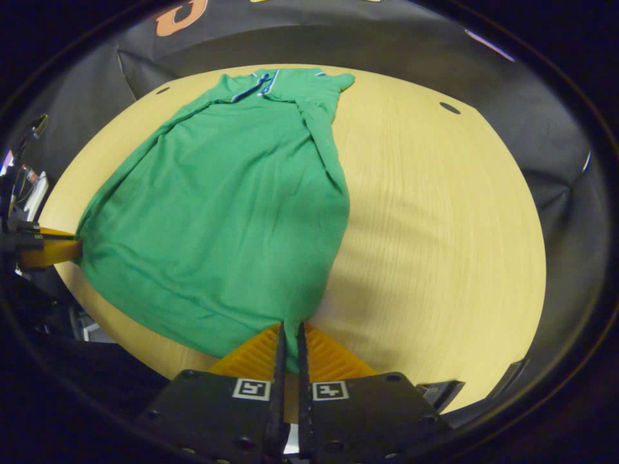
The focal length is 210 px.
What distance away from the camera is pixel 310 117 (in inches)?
9.15

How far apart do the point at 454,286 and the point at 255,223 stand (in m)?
0.188

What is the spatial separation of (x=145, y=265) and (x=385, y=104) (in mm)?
427

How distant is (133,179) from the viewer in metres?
0.190

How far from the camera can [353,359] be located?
3.56 inches

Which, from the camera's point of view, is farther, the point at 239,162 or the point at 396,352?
the point at 239,162

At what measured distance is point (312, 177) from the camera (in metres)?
0.190

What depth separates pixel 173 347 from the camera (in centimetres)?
12.4

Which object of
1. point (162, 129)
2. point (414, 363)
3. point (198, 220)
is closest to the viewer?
point (414, 363)

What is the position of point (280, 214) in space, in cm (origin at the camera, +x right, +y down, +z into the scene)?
(-2.4, -1.6, 17.2)

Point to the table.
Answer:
(449, 258)

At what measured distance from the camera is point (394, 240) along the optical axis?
164mm

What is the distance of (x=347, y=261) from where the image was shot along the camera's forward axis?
6.13 inches

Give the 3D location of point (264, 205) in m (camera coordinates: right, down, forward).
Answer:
(-0.039, -0.027, 0.176)

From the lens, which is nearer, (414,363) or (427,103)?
(414,363)

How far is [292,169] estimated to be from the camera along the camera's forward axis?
19.4 cm

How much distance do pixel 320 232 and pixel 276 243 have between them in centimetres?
3.6

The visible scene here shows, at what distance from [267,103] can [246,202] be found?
0.711 feet
